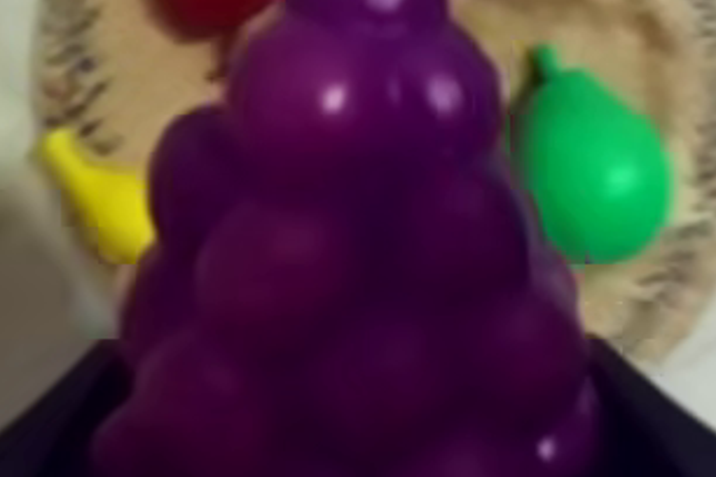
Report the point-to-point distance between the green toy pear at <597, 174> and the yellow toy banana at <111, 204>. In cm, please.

18.2cm

